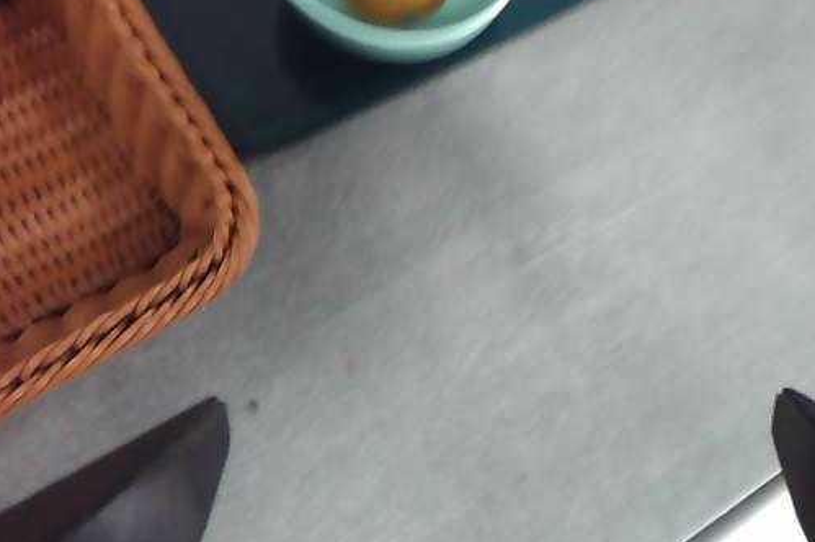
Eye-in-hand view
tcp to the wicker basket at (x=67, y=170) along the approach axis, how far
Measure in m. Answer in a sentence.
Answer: To be level with the wicker basket at (x=67, y=170), the gripper must still advance 0.202 m.
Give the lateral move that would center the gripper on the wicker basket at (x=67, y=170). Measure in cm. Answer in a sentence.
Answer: Laterally, the wicker basket at (x=67, y=170) lies away from the gripper tips by 18.7 cm to the left.
